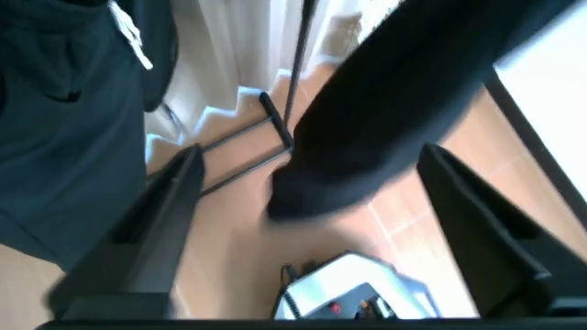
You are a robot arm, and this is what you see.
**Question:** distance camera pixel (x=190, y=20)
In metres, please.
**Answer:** Roughly 0.72 m from the viewpoint.

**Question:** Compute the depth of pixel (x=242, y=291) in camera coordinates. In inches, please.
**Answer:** 46 in from the camera.

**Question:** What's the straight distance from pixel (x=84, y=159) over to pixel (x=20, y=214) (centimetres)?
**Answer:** The distance is about 9 cm.

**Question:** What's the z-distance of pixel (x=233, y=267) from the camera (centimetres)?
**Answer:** Maybe 119 cm.

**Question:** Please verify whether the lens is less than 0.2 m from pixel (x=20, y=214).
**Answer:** No

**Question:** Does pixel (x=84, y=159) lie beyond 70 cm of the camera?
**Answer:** No

